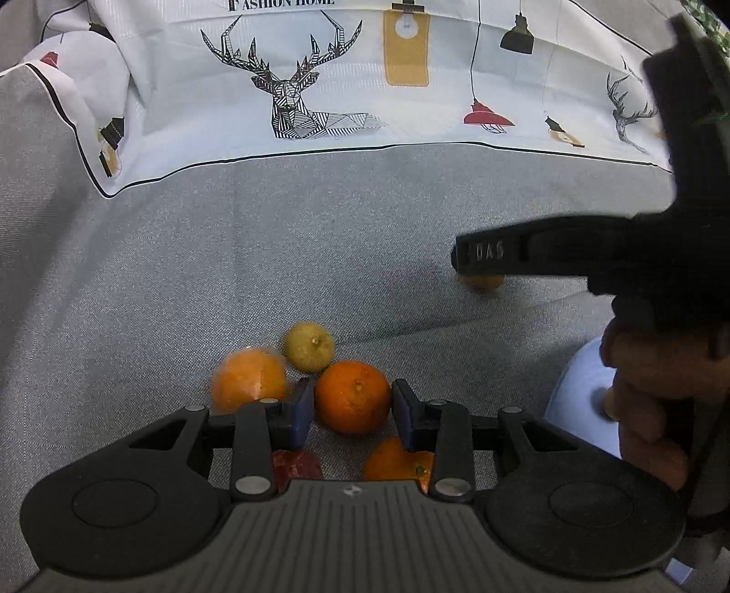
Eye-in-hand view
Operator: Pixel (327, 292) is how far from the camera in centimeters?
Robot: 21.5
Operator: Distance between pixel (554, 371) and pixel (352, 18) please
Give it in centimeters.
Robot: 43.1
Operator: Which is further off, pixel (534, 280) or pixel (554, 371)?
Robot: pixel (534, 280)
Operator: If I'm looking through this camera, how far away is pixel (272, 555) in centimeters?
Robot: 4.2
